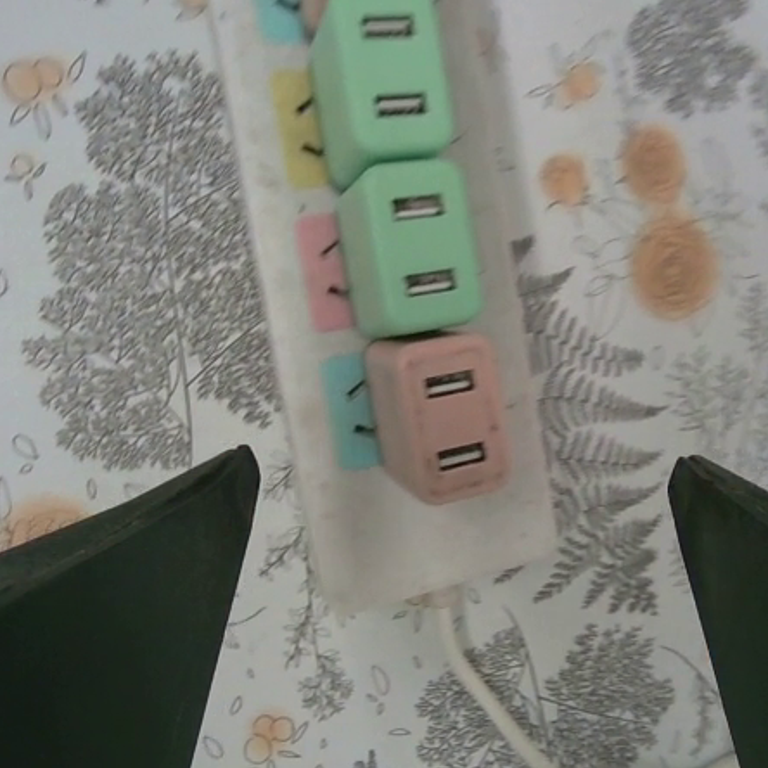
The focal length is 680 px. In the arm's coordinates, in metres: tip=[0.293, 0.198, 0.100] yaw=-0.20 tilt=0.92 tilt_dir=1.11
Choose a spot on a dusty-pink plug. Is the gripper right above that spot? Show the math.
Dusty-pink plug: pixel (435, 419)
Spot straight below the gripper: (441, 460)
Gap right in the picture ~ -0.002 m
Gap up in the picture ~ 0.010 m
Picture right, in the arm's axes = (cos(yaw), sin(yaw)) = (cos(-0.20), sin(-0.20)) = (0.980, -0.199)
Picture up, in the arm's axes = (-sin(yaw), cos(yaw)) = (0.199, 0.980)
Move = gap right * picture right + gap up * picture up = -0.002 * (0.980, -0.199) + 0.010 * (0.199, 0.980) = (0.000, 0.010) m
Goal = tip + move = (0.293, 0.198) + (0.000, 0.010) = (0.293, 0.208) m
Distance to move = sqrt(0.000**2 + 0.010**2) = 0.010 m
Lined up (within 0.02 m)? 0.010 < 0.02, so yes
